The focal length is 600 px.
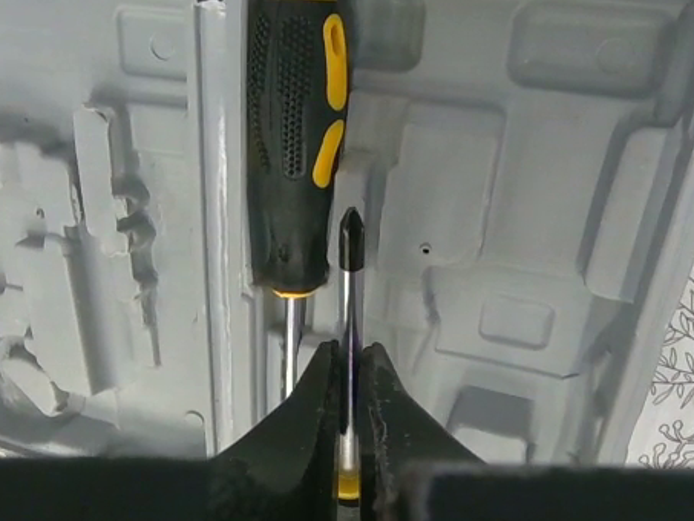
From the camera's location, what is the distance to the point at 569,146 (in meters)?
0.150

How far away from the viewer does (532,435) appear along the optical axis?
0.187 meters

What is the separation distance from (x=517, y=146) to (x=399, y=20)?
0.043 m

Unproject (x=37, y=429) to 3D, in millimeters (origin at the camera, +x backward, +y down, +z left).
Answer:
(-253, 72, 132)

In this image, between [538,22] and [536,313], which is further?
[536,313]

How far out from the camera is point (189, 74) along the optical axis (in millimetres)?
160

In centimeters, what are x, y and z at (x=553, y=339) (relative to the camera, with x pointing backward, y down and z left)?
(-17.5, 2.3, -6.1)

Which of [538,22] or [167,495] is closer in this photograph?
[167,495]

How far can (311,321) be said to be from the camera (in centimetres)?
19.0

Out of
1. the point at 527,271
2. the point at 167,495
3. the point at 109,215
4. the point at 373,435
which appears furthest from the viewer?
the point at 109,215

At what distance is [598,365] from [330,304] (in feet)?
0.265

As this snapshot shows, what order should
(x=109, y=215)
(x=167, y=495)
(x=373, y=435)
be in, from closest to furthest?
(x=167, y=495) → (x=373, y=435) → (x=109, y=215)

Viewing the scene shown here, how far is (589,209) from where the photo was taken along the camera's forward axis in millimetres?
153

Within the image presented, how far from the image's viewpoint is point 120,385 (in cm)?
23.7

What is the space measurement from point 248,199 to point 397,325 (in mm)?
59

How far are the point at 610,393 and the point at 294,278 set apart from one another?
0.305ft

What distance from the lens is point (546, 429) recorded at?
0.613ft

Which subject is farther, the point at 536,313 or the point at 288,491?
the point at 536,313

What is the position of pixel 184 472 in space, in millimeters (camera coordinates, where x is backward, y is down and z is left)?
(-33, 12, 9)

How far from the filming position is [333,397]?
4.09 inches

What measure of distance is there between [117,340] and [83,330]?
0.013 meters

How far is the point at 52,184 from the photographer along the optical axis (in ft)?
0.644

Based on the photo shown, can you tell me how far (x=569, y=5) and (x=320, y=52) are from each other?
2.32 inches
